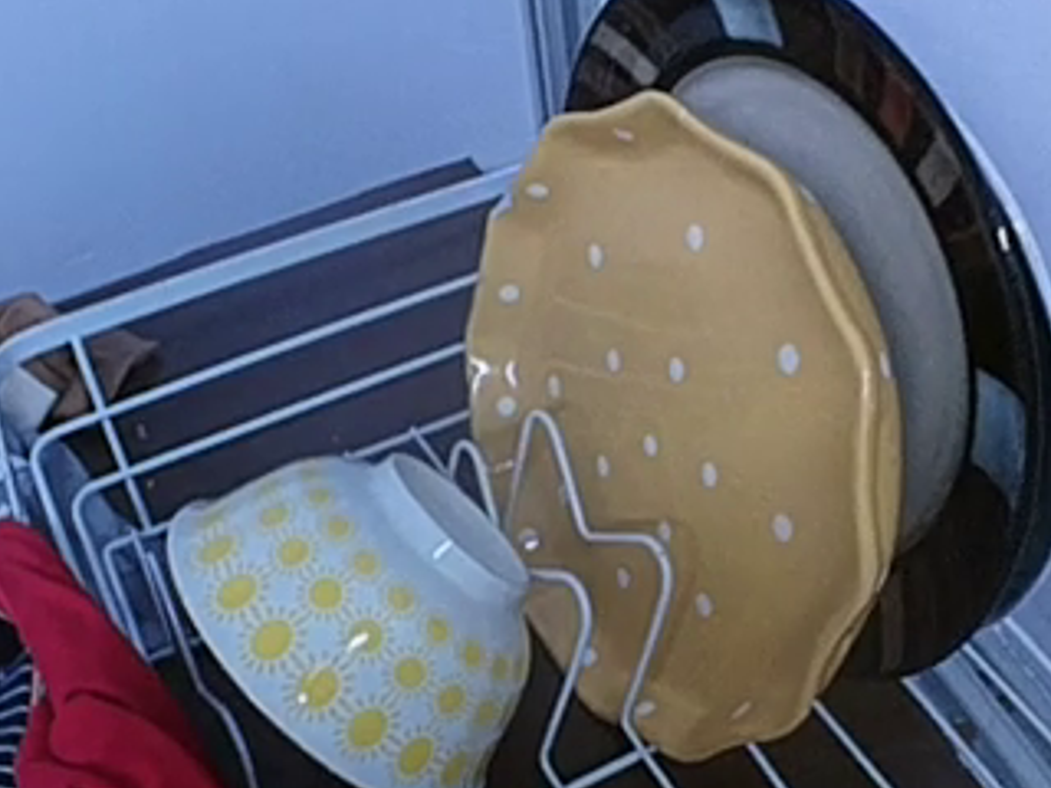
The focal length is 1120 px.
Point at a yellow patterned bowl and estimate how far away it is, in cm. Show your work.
Pixel: (349, 592)
Endpoints: (249, 487), (498, 736)
Span in pixels = sqrt((498 - 249)^2 + (736 - 487)^2) = 352 px
Physical span: about 9.4 cm
Distance = focal length * physical span / span in pixels = 1120 * 9.4 / 352 = 29.9 cm
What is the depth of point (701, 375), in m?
0.307
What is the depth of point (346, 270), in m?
0.562
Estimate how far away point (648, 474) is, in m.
0.333
